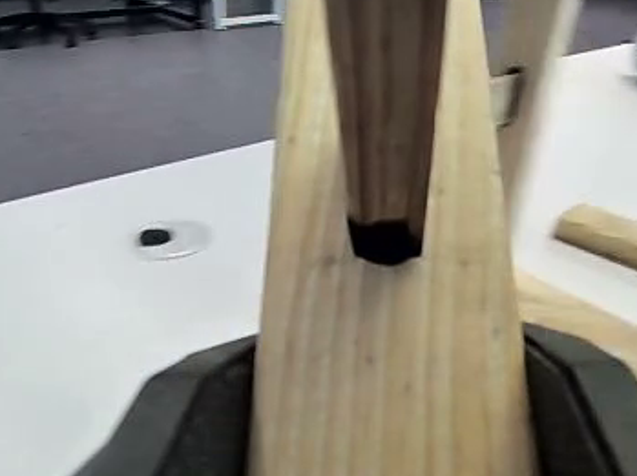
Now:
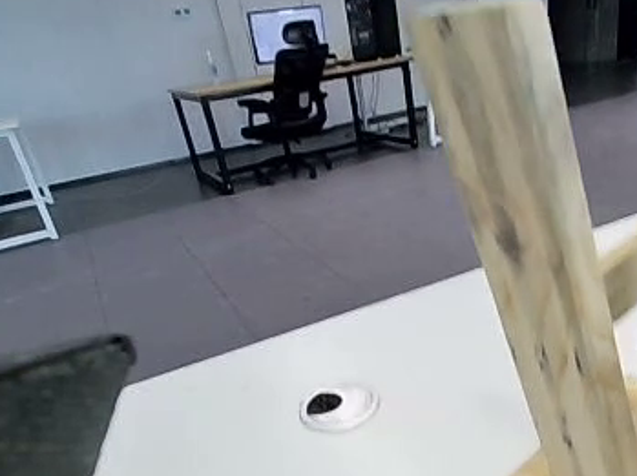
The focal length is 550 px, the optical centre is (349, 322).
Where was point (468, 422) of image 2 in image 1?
hidden
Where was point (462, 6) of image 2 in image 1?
out of view
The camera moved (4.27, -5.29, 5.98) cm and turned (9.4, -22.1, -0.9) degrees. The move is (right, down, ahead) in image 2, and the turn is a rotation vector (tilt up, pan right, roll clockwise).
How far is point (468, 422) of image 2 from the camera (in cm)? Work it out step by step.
Match in image 1: hidden, so can't triangulate
Depth by eye: about 37.1 cm
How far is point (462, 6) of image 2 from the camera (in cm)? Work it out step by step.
Match in image 1: out of view, so can't triangulate
Depth by eye: about 15.8 cm
